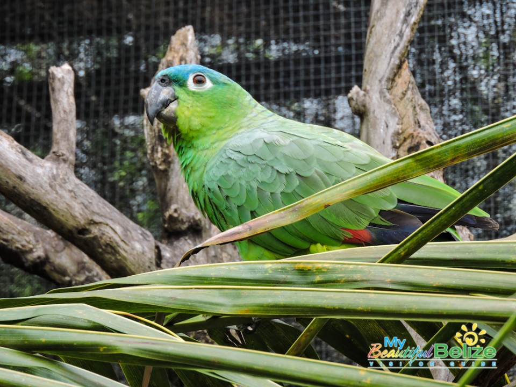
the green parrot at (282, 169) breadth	13.9 centimetres
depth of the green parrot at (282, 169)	76.0 centimetres
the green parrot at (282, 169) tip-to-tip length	35.0 centimetres
